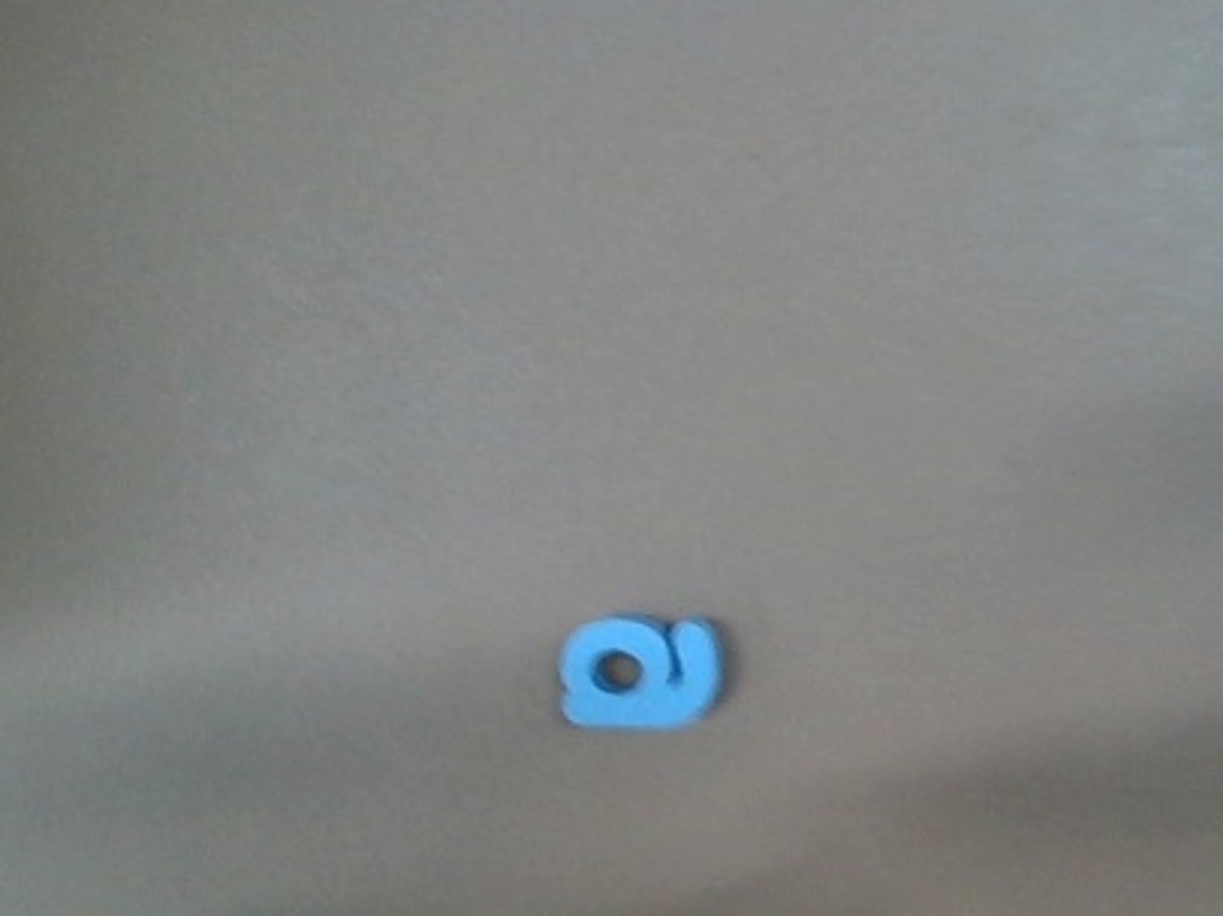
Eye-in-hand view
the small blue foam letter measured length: 3 centimeters
